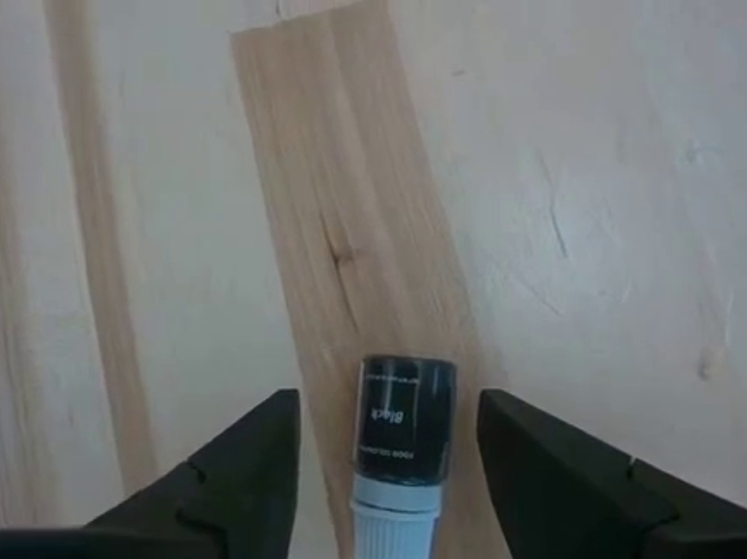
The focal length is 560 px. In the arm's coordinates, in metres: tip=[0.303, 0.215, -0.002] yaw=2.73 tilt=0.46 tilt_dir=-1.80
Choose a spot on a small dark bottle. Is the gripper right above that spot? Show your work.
Small dark bottle: at (399, 458)
Spot straight below the gripper: (390, 410)
Gap right in the picture: about 0.001 m
Gap up in the picture: about -0.008 m
Picture right, in the arm's axes = (cos(yaw), sin(yaw)) = (cos(2.73), sin(2.73)) = (-0.916, 0.400)
Picture up, in the arm's axes = (-sin(yaw), cos(yaw)) = (-0.400, -0.916)
Move = gap right * picture right + gap up * picture up = 0.001 * (-0.916, 0.400) + (-0.008) * (-0.400, -0.916) = (0.002, 0.008) m
Target = tip + move = (0.303, 0.215) + (0.002, 0.008) = (0.305, 0.223) m
Distance to move = sqrt(0.002^2 + 0.008^2) = 0.008 m
Lined up (within 0.02 m)? 0.008 < 0.02, so yes
